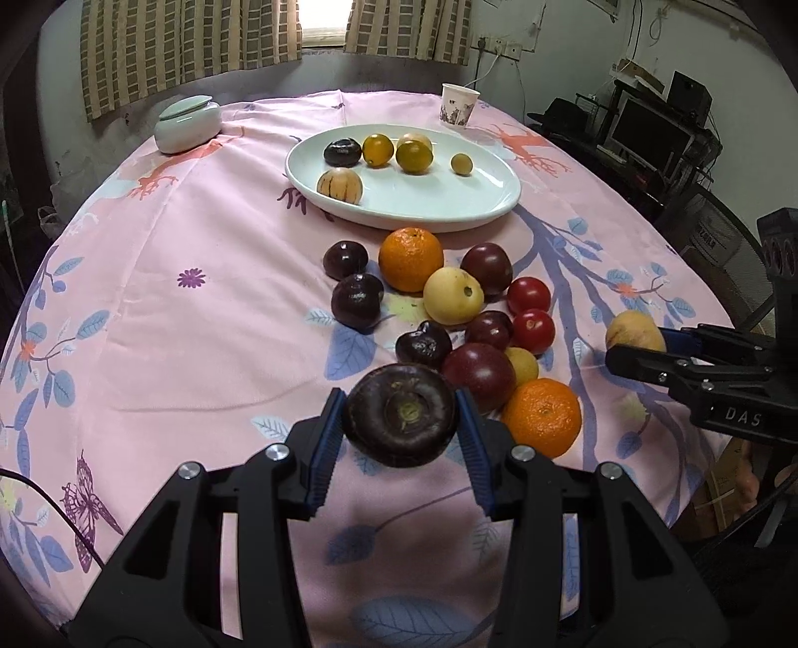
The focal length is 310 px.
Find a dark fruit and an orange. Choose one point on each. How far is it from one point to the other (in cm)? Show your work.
Dark fruit: at (400, 417), depth: about 10.6 cm
Orange: at (541, 414), depth: about 13.6 cm
Offset across the image: about 7.2 cm
Depth offset = 13.6 - 10.6 = 3.0 cm
Distance = sqrt(offset across the image^2 + depth offset^2) = sqrt(7.2^2 + 3.0^2) = 7.8 cm
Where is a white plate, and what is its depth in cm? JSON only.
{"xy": [436, 201], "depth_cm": 29.9}
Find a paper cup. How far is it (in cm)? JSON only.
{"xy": [458, 99], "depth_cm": 44.9}
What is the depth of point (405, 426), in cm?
10.5
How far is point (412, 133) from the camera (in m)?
0.350
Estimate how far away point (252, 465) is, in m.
0.070
